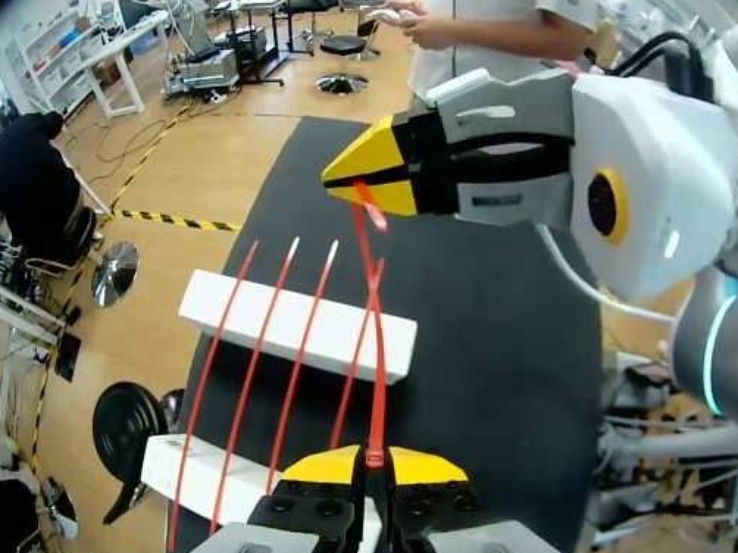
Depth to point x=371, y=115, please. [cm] I'd say 188.7 cm.
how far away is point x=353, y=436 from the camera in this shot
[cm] Maybe 38.1 cm.
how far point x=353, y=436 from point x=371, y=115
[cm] Close to 198.7 cm.
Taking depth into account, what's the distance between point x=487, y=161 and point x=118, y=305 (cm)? About 170.1 cm, straight-line.
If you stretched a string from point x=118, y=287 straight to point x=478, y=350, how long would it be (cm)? approx 165.4 cm
